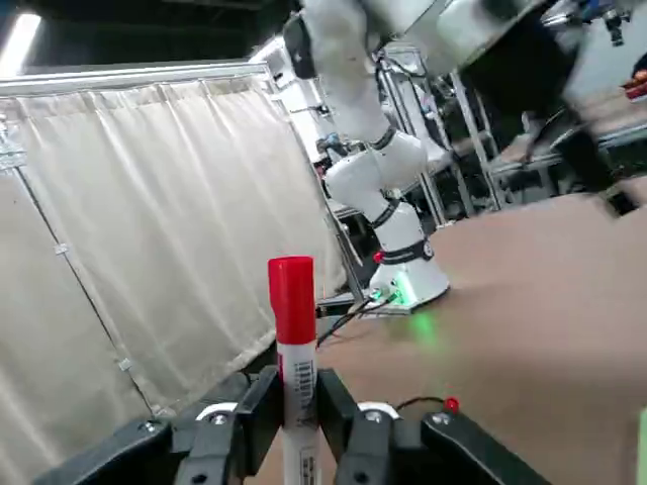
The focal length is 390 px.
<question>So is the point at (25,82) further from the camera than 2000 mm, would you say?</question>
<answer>No.</answer>
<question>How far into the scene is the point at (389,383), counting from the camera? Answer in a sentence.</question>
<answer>Seen from the camera, the point at (389,383) lies at a depth of 710 mm.</answer>
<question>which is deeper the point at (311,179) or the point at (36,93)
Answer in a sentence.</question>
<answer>Ranking the point at (311,179) and the point at (36,93) by depth, the farther comes out as the point at (311,179).</answer>
